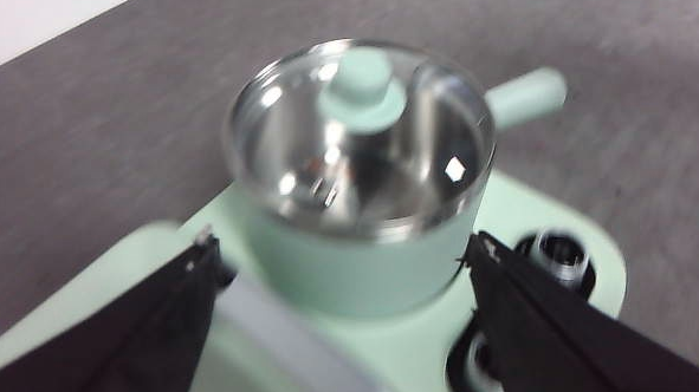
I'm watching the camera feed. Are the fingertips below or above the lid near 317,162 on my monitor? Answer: Below
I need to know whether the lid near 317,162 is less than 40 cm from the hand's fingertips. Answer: Yep
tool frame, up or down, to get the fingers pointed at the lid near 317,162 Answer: Down
